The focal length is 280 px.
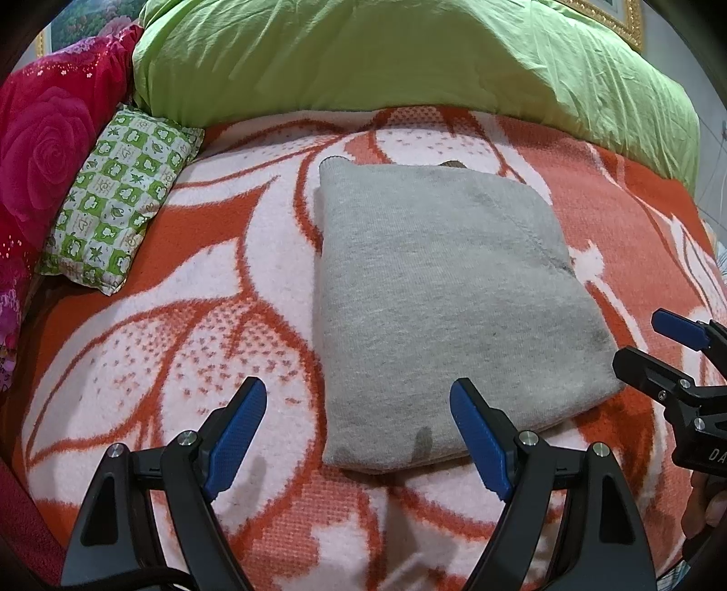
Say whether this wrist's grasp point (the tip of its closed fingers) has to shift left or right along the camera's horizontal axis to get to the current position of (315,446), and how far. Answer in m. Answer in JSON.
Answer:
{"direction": "left", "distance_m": 0.030}

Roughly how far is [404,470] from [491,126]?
496 mm

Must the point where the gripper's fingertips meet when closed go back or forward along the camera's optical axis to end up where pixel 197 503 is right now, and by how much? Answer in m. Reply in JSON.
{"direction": "back", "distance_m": 0.080}

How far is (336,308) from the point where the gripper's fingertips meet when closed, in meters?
0.07

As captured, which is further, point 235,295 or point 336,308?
point 235,295

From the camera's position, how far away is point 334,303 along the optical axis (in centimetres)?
18.8

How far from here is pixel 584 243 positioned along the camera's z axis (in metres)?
0.26

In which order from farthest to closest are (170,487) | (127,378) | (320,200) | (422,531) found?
(320,200) → (127,378) → (422,531) → (170,487)

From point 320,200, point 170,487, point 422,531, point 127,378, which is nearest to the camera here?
point 170,487

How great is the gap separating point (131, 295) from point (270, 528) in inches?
12.47

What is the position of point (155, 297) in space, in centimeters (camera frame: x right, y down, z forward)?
(-24.2, -0.9, 27.0)

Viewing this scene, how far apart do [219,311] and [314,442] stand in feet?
0.52

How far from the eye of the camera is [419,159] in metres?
0.33

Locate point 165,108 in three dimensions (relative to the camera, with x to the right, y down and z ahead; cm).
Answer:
(-37.5, -38.2, 34.6)

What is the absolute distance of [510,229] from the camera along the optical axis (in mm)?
209

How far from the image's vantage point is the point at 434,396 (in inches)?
5.93

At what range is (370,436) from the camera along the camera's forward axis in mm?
145

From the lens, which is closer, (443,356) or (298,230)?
(443,356)

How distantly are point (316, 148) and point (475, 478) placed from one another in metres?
0.43

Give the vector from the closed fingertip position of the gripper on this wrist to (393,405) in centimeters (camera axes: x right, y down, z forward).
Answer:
(2.1, 2.2, 2.0)

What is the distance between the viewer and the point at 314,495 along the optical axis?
0.506 ft

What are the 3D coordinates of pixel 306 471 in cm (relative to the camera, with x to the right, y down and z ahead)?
(-3.5, 11.5, 16.6)

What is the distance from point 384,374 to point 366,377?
0.034 feet

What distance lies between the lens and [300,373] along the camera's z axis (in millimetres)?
214

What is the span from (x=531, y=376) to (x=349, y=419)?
0.12 meters

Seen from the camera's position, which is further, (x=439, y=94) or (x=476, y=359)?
(x=439, y=94)

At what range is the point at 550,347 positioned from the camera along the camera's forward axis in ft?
0.53
